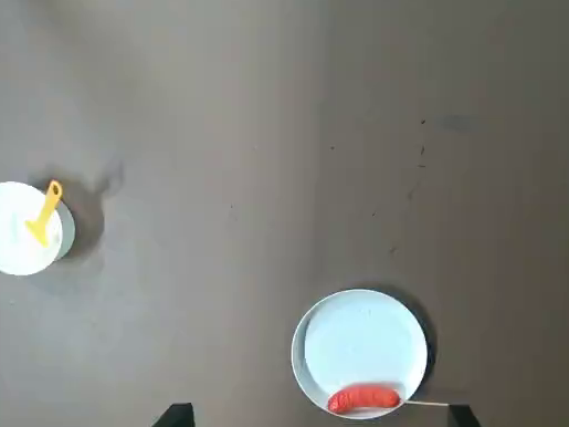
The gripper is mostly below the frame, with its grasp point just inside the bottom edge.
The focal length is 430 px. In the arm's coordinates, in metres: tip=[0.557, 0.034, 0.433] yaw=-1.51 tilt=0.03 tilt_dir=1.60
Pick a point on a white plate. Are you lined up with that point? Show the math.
White plate: pixel (359, 336)
Spot straight below the gripper: (351, 262)
Gap right in the image: about 0.011 m
Gap up in the image: about -0.103 m
Image right, in the arm's axes = (cos(yaw), sin(yaw)) = (cos(-1.51), sin(-1.51)) = (0.061, -0.998)
Image up, in the arm's axes = (-sin(yaw), cos(yaw)) = (0.998, 0.061)
Move = gap right * image right + gap up * image up = 0.011 * (0.061, -0.998) + (-0.103) * (0.998, 0.061) = (-0.102, -0.017) m
Target = tip + move = (0.557, 0.034) + (-0.102, -0.017) = (0.455, 0.017) m
Distance to move = sqrt((-0.102)^2 + (-0.017)^2) = 0.103 m
Lined up (within 0.02 m)? 0.103 >= 0.02, so no
